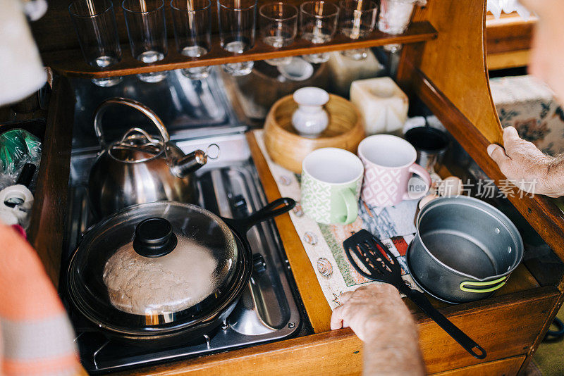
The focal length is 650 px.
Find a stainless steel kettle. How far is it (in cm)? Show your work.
Location: (140, 166)
Edge pixels: (92, 166), (216, 156)
Apparent size = √((216 − 92)² + (166 − 156)²) = 124 px
Physical size ≈ 19.7 cm
Depth = focal length × physical size ÷ apparent size = 650 × 19.7 ÷ 124 = 103.3 cm
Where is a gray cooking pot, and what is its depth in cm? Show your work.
Location: (462, 250)
Edge pixels: (406, 257), (522, 241)
Apparent size = √((522 − 406)² + (257 − 241)²) = 117 px
Physical size ≈ 18.1 cm
Depth = focal length × physical size ÷ apparent size = 650 × 18.1 ÷ 117 = 100.6 cm
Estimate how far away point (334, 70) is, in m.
1.29
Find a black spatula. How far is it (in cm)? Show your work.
Location: (390, 273)
Edge pixels: (348, 238), (483, 358)
Apparent size = √((483 − 348)² + (358 − 238)²) = 181 px
Physical size ≈ 27.7 cm
Depth = focal length × physical size ÷ apparent size = 650 × 27.7 ÷ 181 = 99.5 cm
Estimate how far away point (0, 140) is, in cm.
94.1
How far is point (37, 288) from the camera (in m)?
0.72
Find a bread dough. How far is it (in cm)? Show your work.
Location: (161, 279)
Edge pixels: (106, 284), (220, 276)
Apparent size = √((220 − 106)² + (284 − 276)²) = 114 px
Physical size ≈ 15.5 cm
Depth = focal length × physical size ÷ apparent size = 650 × 15.5 ÷ 114 = 88.4 cm
